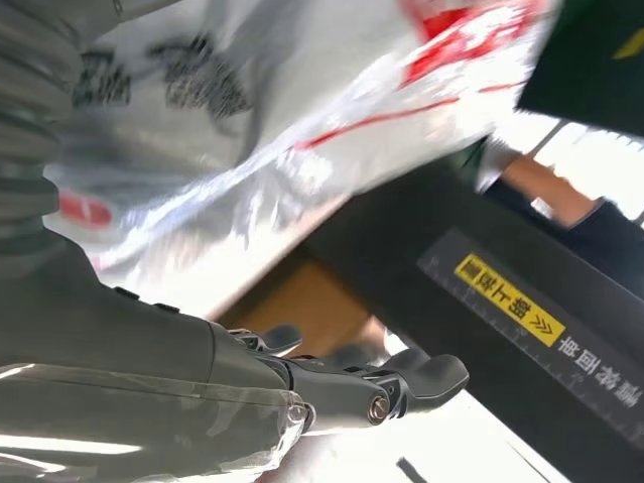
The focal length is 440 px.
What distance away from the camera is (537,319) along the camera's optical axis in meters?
0.349

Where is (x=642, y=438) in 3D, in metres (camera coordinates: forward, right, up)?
(0.298, 0.235, -0.144)

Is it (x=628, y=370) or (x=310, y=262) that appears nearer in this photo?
(x=628, y=370)

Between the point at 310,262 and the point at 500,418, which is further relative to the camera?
the point at 310,262

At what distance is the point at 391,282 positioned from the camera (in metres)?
0.384

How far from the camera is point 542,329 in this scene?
0.345 m

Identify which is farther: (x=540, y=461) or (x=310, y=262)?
(x=310, y=262)

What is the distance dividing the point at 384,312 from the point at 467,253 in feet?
0.302

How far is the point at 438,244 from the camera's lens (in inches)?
15.42

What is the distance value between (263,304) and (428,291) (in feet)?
0.533

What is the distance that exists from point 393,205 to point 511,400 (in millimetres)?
198

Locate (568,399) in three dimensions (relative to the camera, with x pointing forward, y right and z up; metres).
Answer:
(0.319, 0.190, -0.122)

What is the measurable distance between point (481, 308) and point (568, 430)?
0.111 meters

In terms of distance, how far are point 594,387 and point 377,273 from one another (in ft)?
0.637

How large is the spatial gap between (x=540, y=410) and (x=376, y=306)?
15.3 centimetres

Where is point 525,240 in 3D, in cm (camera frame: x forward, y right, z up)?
(38.1, 18.4, 0.1)

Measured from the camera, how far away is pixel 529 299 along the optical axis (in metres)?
0.357

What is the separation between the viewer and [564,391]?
0.322m

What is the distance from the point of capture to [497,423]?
327 mm

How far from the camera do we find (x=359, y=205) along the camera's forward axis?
0.420 meters

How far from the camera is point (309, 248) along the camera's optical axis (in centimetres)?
41.1
